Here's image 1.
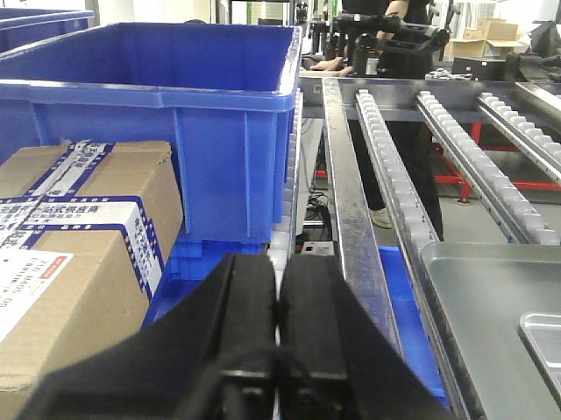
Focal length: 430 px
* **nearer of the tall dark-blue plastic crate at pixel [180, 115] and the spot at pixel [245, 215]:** the tall dark-blue plastic crate at pixel [180, 115]
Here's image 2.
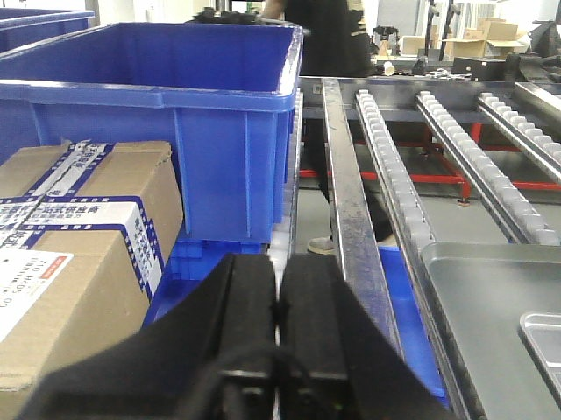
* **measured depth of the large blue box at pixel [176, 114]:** 0.39 meters
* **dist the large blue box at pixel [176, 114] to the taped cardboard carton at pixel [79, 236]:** 0.15 meters
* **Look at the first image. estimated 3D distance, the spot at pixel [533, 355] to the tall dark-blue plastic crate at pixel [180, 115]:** 0.35 meters
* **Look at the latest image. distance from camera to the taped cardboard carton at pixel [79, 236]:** 0.29 meters
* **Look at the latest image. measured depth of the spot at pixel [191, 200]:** 0.43 meters
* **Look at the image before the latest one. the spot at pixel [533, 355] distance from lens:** 0.34 meters
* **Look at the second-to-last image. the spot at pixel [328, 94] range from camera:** 0.97 meters
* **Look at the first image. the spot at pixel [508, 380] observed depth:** 0.32 meters
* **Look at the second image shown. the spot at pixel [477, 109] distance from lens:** 1.03 meters
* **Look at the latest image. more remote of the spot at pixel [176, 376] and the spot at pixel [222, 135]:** the spot at pixel [222, 135]
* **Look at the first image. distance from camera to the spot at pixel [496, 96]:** 1.00 meters
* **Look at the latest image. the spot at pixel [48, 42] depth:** 0.58 meters
